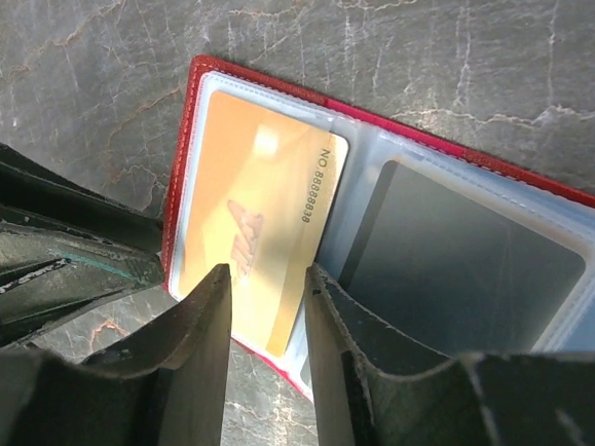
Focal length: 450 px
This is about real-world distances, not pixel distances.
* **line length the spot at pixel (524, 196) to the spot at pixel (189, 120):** 11.6 cm
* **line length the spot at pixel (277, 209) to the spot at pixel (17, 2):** 21.1 cm
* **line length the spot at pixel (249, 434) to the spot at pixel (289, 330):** 6.8 cm
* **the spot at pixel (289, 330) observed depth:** 15.8 cm
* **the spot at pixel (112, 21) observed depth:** 19.3 cm
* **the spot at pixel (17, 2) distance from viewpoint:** 23.8 cm
